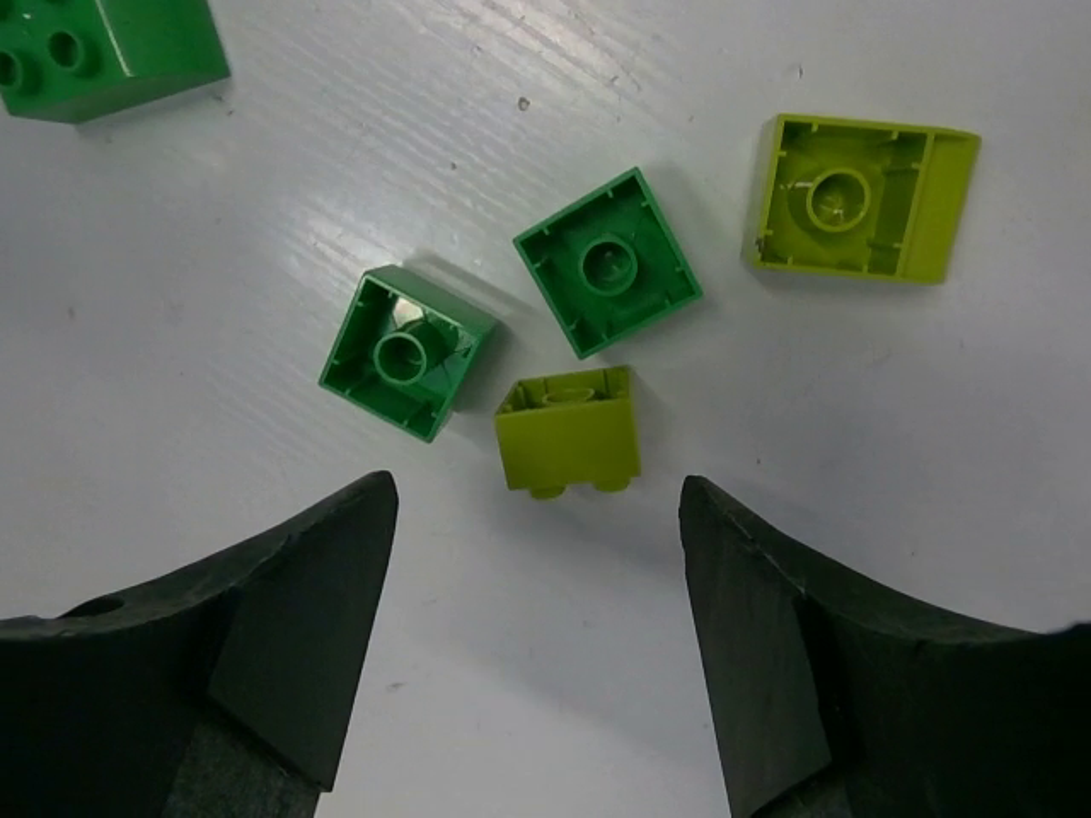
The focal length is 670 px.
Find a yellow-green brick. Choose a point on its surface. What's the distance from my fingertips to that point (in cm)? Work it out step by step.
Where the fingertips would meet: pixel (534, 488), depth ≈ 14.9 cm
Yellow-green brick: pixel (570, 432), depth ≈ 15.3 cm
Forward = object depth - fingertip depth = 15.3 - 14.9 = 0.4 cm
Right of the fingertips ≈ 0.8 cm
Down from the fingertips ≈ -1.2 cm
Distance = √(forward² + right² + down²) = √(0.4² + 0.8² + (-1.2)²) = 1.5 cm
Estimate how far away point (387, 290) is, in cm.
16.5
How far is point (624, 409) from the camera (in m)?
0.15
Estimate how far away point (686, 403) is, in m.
0.18
